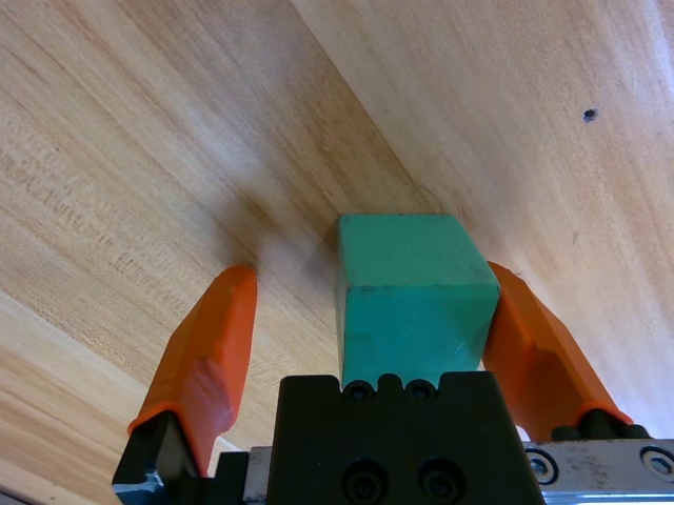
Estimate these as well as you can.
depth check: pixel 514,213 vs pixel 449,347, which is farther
pixel 514,213
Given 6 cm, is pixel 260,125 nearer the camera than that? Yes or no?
No.
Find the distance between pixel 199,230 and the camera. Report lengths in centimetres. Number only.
13.8
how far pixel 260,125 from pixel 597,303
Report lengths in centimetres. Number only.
14.5
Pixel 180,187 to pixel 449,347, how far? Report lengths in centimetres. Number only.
9.4
